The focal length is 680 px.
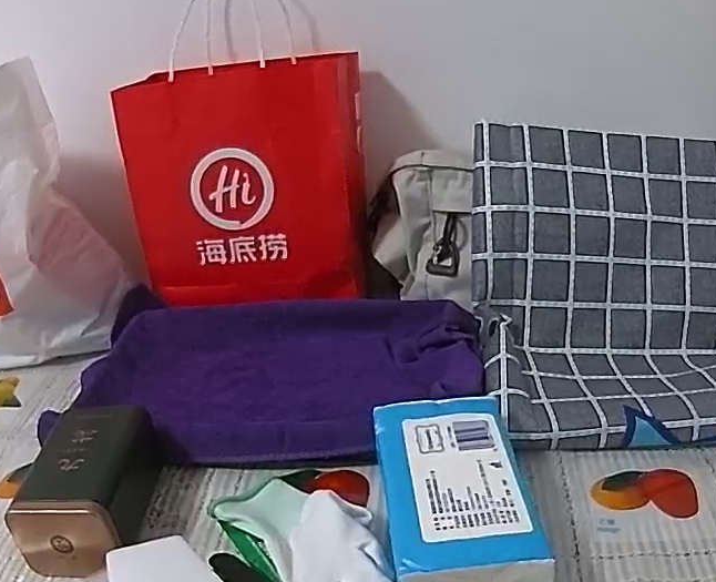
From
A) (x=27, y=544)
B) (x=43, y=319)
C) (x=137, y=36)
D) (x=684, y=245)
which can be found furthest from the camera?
(x=137, y=36)

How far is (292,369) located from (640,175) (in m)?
0.380

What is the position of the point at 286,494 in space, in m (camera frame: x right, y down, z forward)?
(-0.052, 0.143, 0.466)

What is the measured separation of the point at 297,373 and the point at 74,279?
0.257 metres

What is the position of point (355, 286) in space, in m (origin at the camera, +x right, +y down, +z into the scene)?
(-0.003, -0.005, 0.708)

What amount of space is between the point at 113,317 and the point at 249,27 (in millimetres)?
350

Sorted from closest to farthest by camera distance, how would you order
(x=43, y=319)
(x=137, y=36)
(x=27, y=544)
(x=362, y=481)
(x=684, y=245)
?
1. (x=27, y=544)
2. (x=362, y=481)
3. (x=684, y=245)
4. (x=43, y=319)
5. (x=137, y=36)

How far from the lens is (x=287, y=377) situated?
0.626 metres

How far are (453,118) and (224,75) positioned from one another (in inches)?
10.35

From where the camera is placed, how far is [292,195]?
2.190 ft

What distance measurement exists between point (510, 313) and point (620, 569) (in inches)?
10.54

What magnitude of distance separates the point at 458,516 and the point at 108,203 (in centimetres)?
61.5

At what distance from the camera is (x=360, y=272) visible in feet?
2.357

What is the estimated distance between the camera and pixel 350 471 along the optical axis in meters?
0.505

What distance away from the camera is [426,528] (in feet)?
1.206

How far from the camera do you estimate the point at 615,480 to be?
0.466m

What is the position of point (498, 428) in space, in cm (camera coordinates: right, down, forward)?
(9.5, 9.2, 44.7)

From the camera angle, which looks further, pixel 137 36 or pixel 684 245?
pixel 137 36

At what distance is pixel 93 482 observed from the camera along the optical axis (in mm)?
420

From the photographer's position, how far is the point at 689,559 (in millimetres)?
391

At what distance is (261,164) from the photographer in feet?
2.154

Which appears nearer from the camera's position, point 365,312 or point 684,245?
point 684,245

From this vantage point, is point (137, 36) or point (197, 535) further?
point (137, 36)
